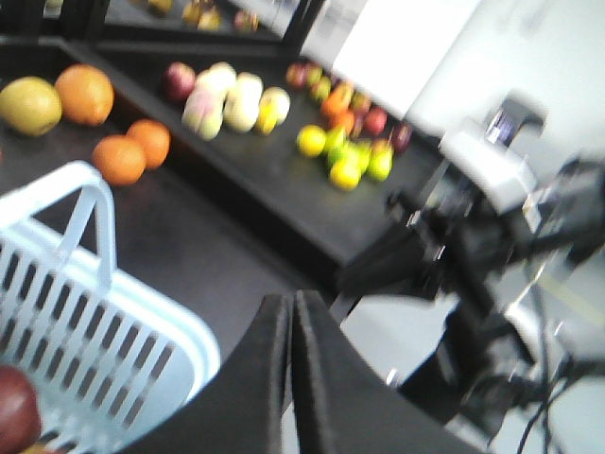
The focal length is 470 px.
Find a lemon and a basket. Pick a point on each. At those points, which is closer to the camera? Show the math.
Lemon: pixel (30, 101), depth ≈ 70.4 cm
Basket: pixel (114, 355), depth ≈ 42.2 cm
Comparison: 42.2 < 70.4
Answer: basket
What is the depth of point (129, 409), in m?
0.44
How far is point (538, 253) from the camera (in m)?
0.38
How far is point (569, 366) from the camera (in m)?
0.47
